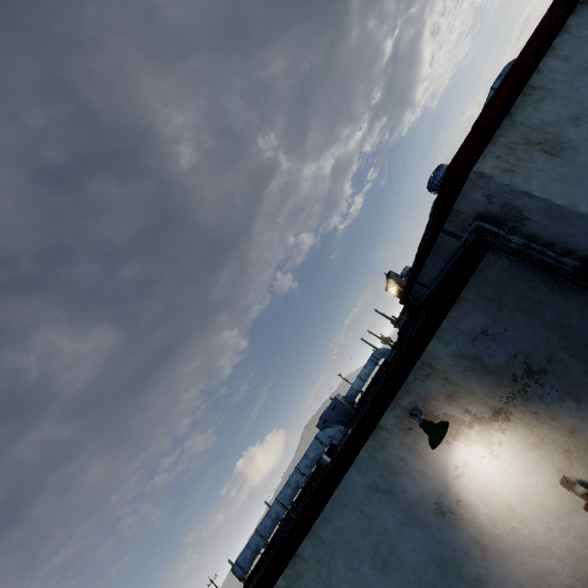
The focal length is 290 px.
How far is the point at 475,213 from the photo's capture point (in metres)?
4.33

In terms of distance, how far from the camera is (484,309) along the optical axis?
4.71 meters

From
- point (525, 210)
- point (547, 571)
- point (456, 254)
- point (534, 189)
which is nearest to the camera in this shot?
point (534, 189)

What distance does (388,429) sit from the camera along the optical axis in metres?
4.79

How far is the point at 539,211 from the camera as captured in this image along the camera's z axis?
3555 mm

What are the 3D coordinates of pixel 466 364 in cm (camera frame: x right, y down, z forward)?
(272, 111, 464)

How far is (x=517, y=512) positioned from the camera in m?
4.14

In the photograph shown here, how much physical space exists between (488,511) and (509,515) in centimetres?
26

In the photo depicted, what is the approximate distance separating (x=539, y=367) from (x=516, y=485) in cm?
172

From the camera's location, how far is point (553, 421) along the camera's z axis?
4211 millimetres

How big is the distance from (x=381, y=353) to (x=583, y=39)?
9603 millimetres

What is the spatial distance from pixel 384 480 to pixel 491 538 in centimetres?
154

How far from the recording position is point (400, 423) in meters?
4.75

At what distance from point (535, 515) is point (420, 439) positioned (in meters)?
1.66

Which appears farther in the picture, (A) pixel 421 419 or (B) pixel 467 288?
(B) pixel 467 288

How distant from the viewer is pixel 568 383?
4.24m

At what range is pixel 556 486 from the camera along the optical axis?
13.4 ft

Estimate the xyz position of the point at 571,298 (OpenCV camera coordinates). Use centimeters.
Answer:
(417, 6, 441)

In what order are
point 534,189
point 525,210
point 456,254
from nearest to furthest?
point 534,189 → point 525,210 → point 456,254

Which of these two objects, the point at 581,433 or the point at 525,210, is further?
the point at 581,433

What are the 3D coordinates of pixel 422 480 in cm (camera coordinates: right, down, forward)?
(197, 286, 453)

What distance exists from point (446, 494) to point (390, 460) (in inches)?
34.8

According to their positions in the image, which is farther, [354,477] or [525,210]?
[354,477]
